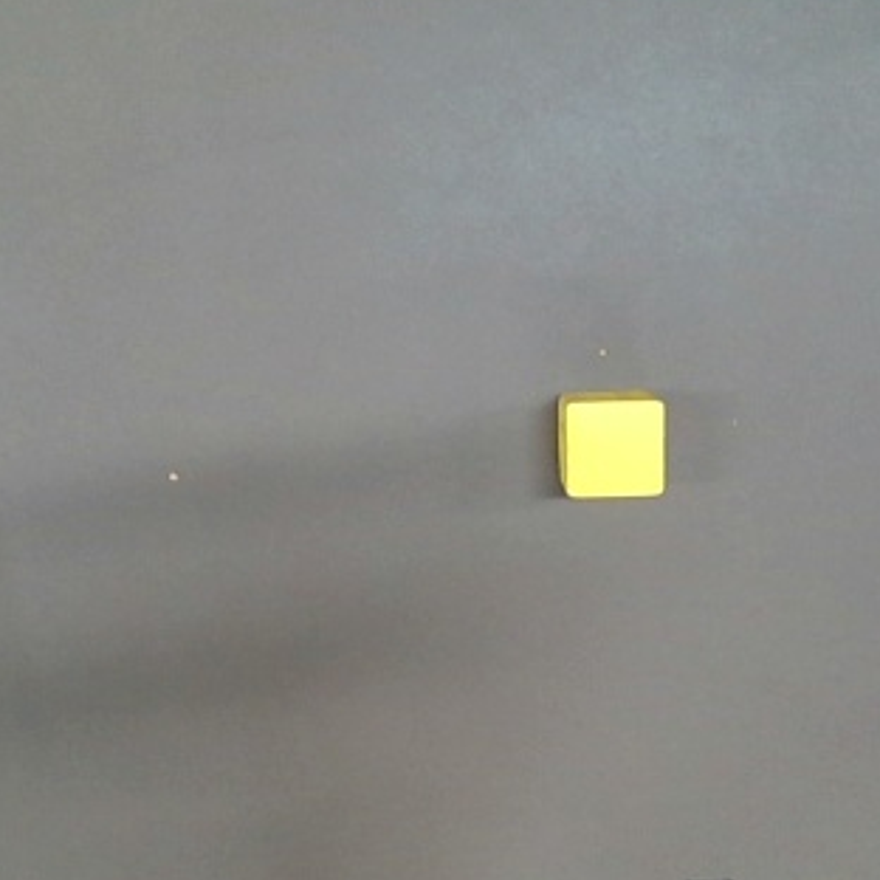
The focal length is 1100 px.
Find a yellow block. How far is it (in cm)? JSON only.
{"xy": [613, 432], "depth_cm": 54.8}
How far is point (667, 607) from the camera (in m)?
0.62
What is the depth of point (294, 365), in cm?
59.7
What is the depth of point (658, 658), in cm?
62.4
